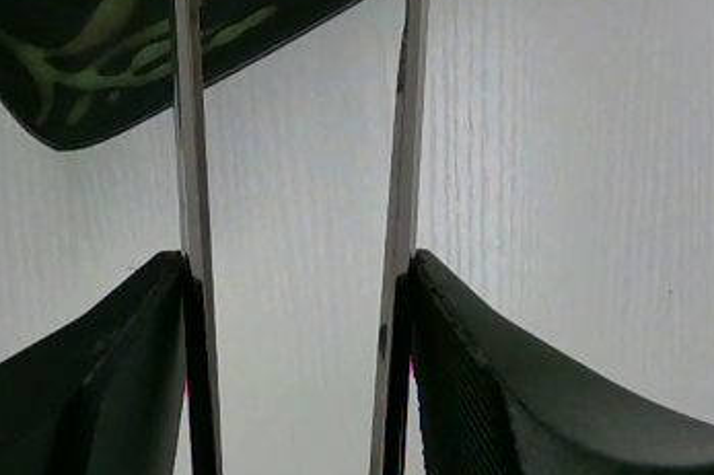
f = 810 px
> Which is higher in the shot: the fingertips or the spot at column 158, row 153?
the spot at column 158, row 153
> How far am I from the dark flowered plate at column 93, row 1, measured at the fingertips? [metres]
0.134 metres
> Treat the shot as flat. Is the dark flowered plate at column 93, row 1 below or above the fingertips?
above
